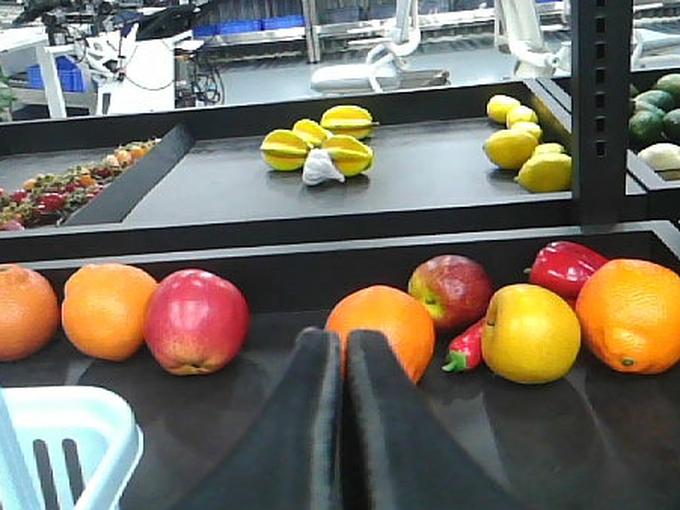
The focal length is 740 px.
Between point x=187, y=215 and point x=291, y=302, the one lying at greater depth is point x=187, y=215.
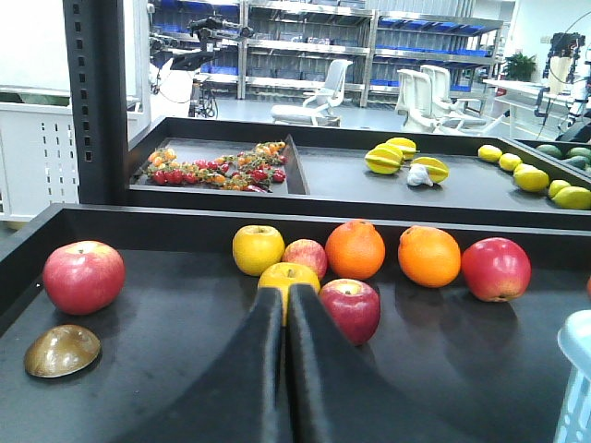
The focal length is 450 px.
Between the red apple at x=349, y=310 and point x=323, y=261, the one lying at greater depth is point x=323, y=261.
